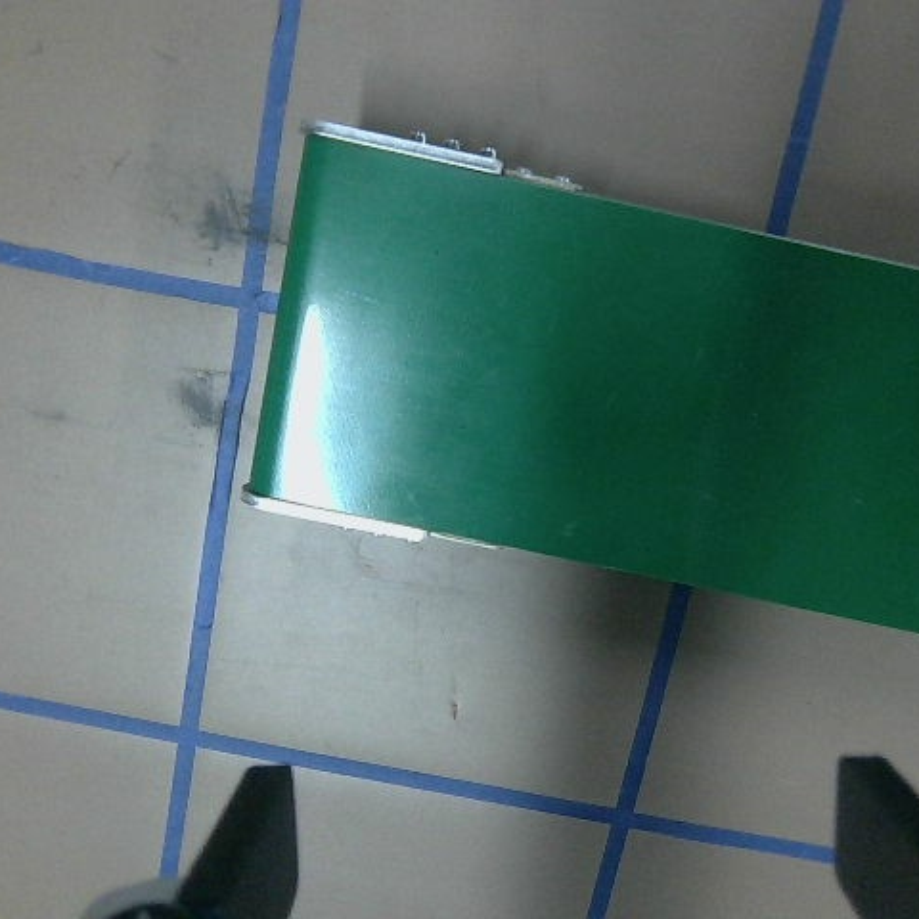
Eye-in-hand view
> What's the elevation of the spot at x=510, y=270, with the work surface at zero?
It's 0.070 m up.
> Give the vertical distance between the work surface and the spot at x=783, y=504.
It's 0.070 m up.
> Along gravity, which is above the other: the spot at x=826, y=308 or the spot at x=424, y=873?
It's the spot at x=826, y=308.
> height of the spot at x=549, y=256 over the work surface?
It's 0.069 m up.
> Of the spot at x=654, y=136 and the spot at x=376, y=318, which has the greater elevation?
The spot at x=376, y=318 is higher.
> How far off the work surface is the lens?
The camera is at 0.438 m.
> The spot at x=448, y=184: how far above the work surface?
It's 0.070 m up.
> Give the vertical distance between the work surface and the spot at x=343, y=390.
It's 0.070 m up.
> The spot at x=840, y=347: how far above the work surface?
It's 0.068 m up.
